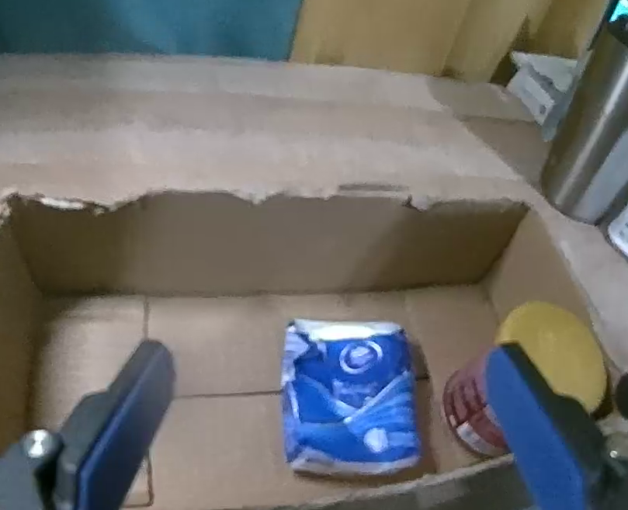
Question: Could you work out the distance between the blue packet at (351, 398) and the yellow lid at (552, 361) in inches?
Answer: approximately 3.4in

Question: which of the yellow lid at (552, 361) and the blue packet at (351, 398) does the camera see from farther away
Answer: the blue packet

Question: What's the camera depth reading for the torn cardboard box at (251, 227) in inches?
Answer: approximately 8.2in

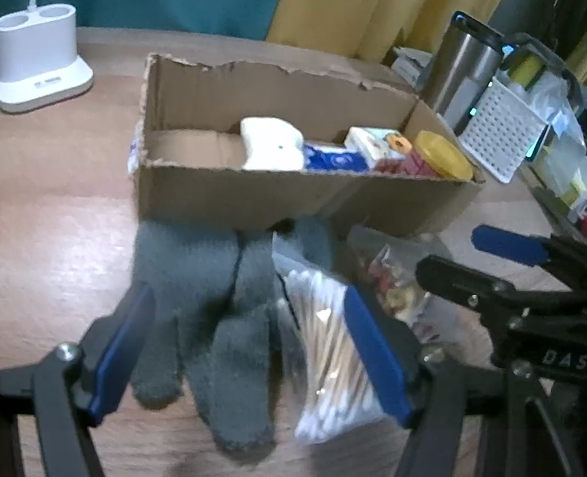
Question: Could you work out the distance between the surface at (192, 411) and the torn cardboard box at (303, 195) in inches?
Answer: approximately 4.9in

Question: which of the torn cardboard box at (303, 195) and the surface at (192, 411) does the camera see from farther away
Answer: the torn cardboard box at (303, 195)

Question: What's the camera depth reading for the surface at (399, 232) in inches?
Answer: approximately 10.1in

